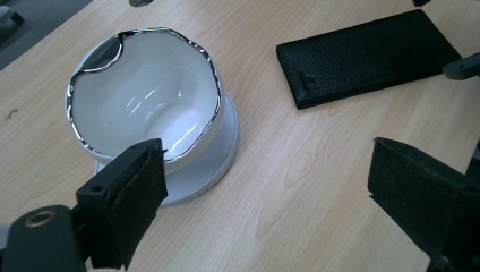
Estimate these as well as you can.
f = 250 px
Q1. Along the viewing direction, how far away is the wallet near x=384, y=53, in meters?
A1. 0.289 m or so.

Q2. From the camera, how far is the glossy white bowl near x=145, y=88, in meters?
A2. Approximately 0.259 m.

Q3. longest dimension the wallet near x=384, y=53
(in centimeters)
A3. I'd guess 19.2 cm.

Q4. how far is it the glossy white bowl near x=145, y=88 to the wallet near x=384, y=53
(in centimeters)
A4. Just about 27.7 cm.

